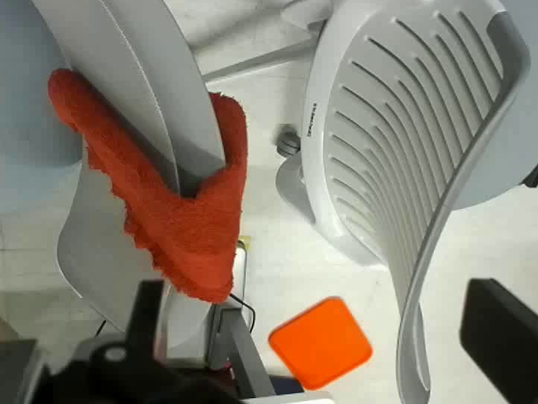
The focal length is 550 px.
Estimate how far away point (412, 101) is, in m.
0.661
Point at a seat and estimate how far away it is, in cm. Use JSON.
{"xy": [421, 56], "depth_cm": 66.2}
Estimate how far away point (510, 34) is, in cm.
52.4
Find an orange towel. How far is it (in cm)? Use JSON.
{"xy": [185, 228], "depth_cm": 50.4}
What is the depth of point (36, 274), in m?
1.544
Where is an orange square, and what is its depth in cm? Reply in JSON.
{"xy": [318, 342], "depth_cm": 197.6}
